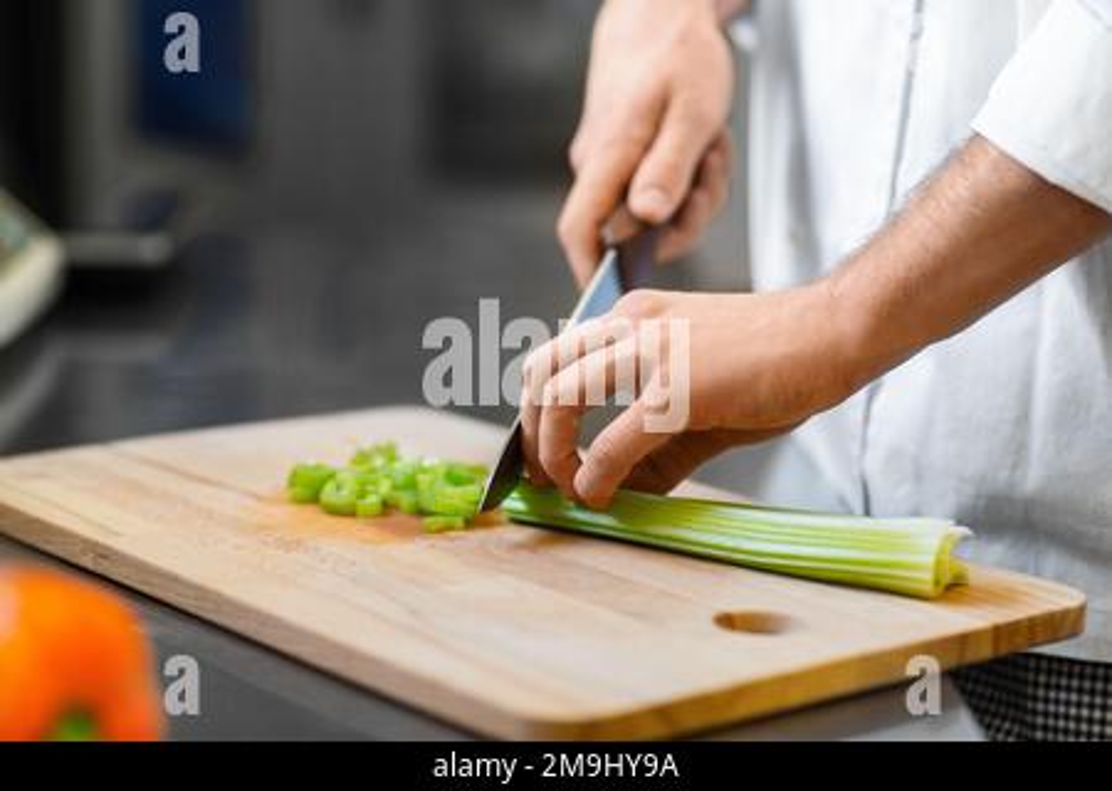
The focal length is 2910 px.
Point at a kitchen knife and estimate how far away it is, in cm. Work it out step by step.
Pixel: (589, 305)
Opposite edges: (480, 510), (651, 228)
Size in pixels = √((651 − 480)² + (510 − 228)²) = 330 px
Actual size ≈ 19.4 cm
Depth = focal length × actual size ÷ size in pixels = 2910 × 19.4 ÷ 330 = 171.1 cm
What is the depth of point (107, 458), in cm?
169.5
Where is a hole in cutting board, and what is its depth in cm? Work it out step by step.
Pixel: (752, 624)
Opposite edges: (715, 621), (789, 624)
Size in pixels = √((789 − 715)² + (624 − 621)²) = 74 px
Actual size ≈ 3.6 cm
Depth = focal length × actual size ÷ size in pixels = 2910 × 3.6 ÷ 74 = 141.6 cm
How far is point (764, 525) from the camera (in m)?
1.497
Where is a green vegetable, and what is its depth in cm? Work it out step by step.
Pixel: (767, 537)
Opposite edges: (505, 507), (964, 567)
Size in pixels = √((964 − 505)² + (567 − 507)²) = 463 px
Actual size ≈ 23.6 cm
Depth = focal length × actual size ÷ size in pixels = 2910 × 23.6 ÷ 463 = 148.3 cm
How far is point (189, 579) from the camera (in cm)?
144.5
